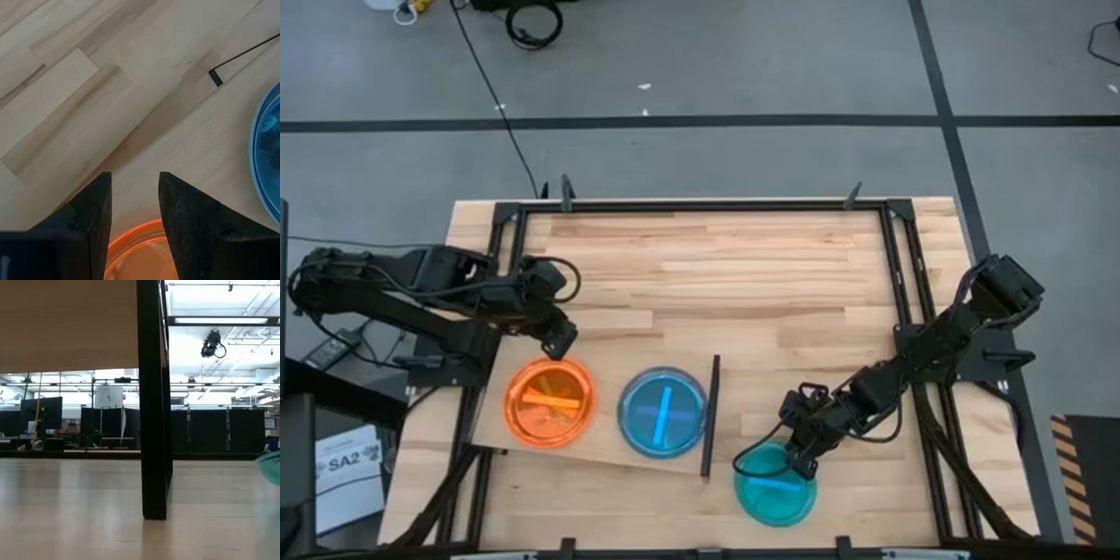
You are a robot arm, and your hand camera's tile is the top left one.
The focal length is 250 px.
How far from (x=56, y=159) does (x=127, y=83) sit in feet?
0.476

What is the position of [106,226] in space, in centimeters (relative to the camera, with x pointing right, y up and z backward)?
(-1.2, -3.0, -8.6)

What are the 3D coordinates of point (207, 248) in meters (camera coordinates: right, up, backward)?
(0.017, -0.028, -0.065)

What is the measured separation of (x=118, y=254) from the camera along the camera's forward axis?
0.188 metres

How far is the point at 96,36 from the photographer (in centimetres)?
35.0

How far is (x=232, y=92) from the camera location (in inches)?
9.46

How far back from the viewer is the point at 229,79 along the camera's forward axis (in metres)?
0.245

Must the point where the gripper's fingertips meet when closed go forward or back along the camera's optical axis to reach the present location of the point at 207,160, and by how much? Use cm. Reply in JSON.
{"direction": "forward", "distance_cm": 11.5}

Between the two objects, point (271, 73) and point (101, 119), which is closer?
point (271, 73)

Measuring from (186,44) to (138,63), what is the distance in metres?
0.086

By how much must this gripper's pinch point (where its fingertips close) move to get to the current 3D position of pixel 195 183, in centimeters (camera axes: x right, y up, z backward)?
(4.7, -1.7, -10.9)

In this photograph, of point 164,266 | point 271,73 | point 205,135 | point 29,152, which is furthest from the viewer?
point 29,152

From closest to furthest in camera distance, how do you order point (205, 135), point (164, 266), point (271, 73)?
point (164, 266)
point (205, 135)
point (271, 73)

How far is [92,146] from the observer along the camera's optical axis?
335mm

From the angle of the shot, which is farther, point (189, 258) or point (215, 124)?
point (215, 124)

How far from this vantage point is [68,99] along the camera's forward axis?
32.9 cm

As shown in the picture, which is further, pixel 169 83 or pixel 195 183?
pixel 169 83

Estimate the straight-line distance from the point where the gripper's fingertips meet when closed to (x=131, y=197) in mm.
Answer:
94

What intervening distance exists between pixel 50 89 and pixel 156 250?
23.5cm

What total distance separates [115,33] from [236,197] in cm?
27.0

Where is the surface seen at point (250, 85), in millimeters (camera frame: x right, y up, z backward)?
(103, 51, -247)

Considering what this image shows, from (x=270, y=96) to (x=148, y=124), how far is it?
16.8 cm

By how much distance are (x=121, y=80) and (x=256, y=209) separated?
0.760 ft

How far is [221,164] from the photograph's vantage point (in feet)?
0.752

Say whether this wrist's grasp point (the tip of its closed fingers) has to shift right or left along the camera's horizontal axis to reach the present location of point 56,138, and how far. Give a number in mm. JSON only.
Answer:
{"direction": "left", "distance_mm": 109}

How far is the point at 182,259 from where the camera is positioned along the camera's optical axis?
3.24 inches

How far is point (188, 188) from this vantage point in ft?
0.296
